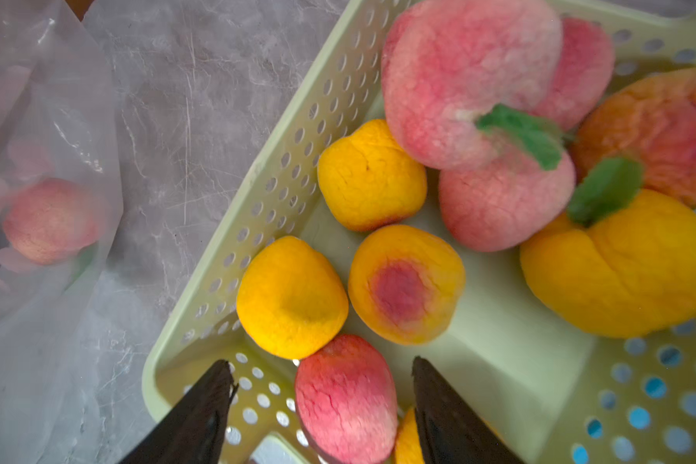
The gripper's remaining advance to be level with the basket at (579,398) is 1.2 in.
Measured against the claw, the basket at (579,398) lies right.
